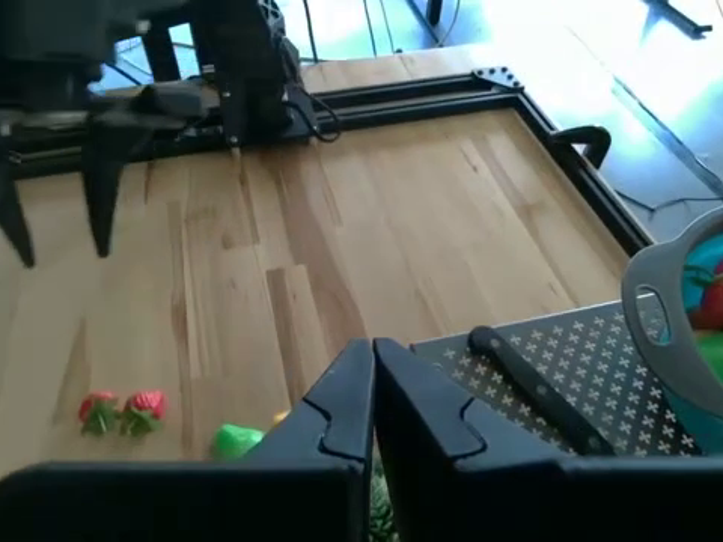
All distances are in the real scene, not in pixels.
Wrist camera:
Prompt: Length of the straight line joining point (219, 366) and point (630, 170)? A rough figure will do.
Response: 201 cm

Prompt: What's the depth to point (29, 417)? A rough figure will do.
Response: 42 cm

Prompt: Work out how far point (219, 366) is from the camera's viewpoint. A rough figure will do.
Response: 46 cm

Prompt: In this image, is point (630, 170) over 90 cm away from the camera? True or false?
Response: True

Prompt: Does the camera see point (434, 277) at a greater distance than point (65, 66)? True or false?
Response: True

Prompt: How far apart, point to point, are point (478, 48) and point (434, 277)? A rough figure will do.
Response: 49 cm

